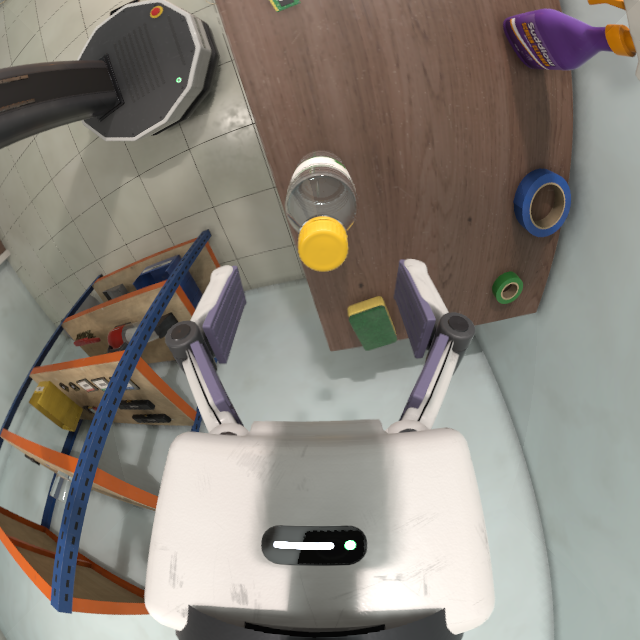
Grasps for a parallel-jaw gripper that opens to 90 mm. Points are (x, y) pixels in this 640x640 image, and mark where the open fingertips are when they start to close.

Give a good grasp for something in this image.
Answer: [[350, 328], [394, 314]]

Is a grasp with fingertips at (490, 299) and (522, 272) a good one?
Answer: Yes

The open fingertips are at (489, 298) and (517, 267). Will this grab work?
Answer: Yes

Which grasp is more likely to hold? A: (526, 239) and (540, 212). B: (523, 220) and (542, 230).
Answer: A

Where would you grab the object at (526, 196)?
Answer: [[523, 234], [534, 214]]

